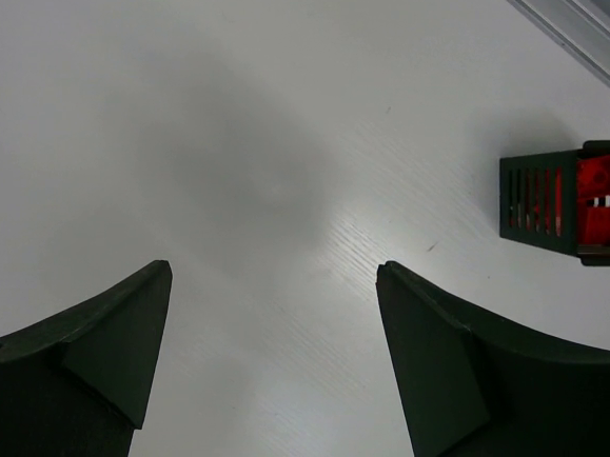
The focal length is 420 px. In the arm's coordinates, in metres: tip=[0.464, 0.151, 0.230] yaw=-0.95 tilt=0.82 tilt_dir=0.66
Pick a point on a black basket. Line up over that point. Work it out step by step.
Black basket: at (531, 196)
Going straight down, the gripper lands at: (285, 223)
Gap right in the image ≈ 0.198 m
Gap up in the image ≈ 0.026 m
Image right, in the arm's axes = (cos(yaw), sin(yaw)) = (cos(-0.95), sin(-0.95)) = (0.582, -0.813)
Image up, in the arm's axes = (-sin(yaw), cos(yaw)) = (0.813, 0.582)
Move = gap right × image right + gap up × image up = 0.198 × (0.582, -0.813) + 0.026 × (0.813, 0.582) = (0.136, -0.146) m
New position = tip + move = (0.464, 0.151) + (0.136, -0.146) = (0.600, 0.005) m
Distance to move = √(0.136² + (-0.146)²) = 0.200 m
Lined up already (within 0.02 m)? 0.200 ≥ 0.02, so no
